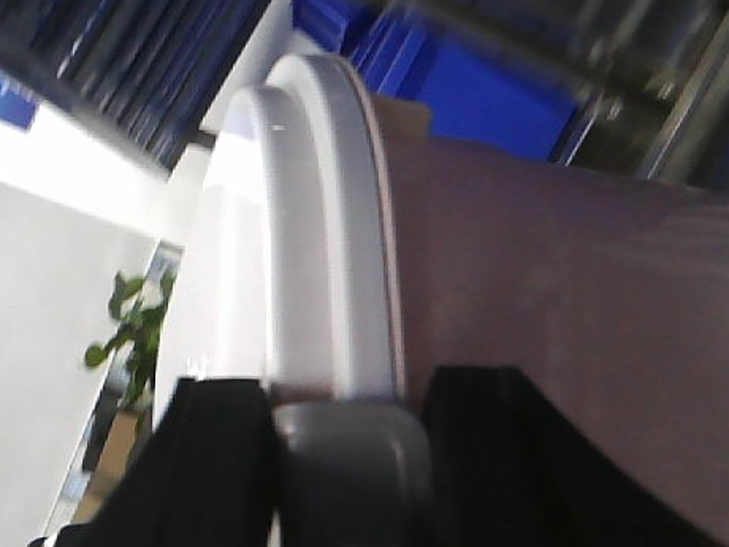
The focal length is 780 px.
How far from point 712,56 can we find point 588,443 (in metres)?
0.42

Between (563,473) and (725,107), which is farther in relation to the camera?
(725,107)

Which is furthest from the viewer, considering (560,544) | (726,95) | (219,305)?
(726,95)

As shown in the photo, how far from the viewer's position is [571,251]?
0.446ft

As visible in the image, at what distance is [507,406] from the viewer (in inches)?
3.86

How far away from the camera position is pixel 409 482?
100mm

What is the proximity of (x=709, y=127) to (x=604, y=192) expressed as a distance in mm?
338

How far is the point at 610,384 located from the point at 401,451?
4.9 cm

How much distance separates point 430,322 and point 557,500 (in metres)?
0.04

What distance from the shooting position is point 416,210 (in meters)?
0.12

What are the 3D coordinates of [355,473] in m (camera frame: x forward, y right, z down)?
(0.101, -0.001, 0.025)

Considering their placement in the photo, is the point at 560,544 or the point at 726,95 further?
the point at 726,95

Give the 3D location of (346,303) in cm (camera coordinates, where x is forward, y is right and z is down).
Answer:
(10.9, -0.2, 0.4)

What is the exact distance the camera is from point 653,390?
134 mm

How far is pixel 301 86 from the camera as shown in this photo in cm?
12.5

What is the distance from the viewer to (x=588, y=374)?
133mm

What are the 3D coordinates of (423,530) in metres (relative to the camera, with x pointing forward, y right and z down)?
(0.098, 0.007, 0.031)

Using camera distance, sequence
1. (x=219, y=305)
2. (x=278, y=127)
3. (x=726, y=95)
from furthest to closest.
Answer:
(x=726, y=95) → (x=219, y=305) → (x=278, y=127)

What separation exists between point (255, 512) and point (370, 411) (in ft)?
0.08

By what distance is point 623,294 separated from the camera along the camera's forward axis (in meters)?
0.14

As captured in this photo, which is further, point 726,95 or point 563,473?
point 726,95

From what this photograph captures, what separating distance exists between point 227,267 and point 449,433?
3.07 inches

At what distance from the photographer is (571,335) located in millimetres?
132
